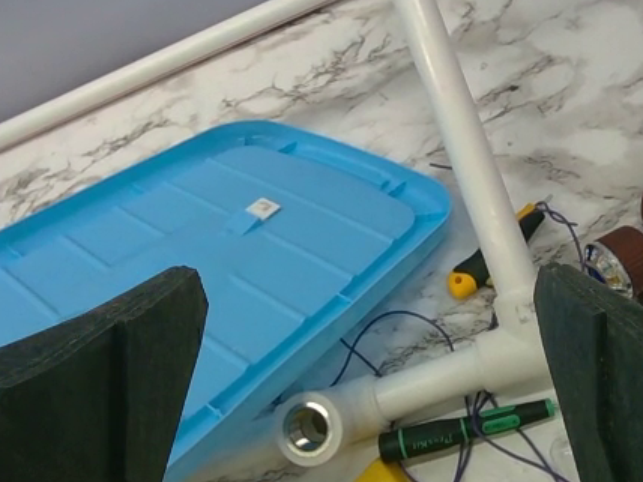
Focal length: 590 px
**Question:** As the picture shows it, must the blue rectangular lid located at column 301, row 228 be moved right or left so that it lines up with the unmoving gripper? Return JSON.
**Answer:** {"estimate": "right"}

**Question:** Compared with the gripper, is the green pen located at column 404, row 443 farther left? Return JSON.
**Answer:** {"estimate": false}

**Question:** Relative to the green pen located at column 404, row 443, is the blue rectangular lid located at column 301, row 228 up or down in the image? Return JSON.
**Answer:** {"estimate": "up"}

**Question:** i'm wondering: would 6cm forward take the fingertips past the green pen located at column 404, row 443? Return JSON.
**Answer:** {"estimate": true}

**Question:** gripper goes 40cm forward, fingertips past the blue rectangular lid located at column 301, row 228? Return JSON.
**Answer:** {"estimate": true}

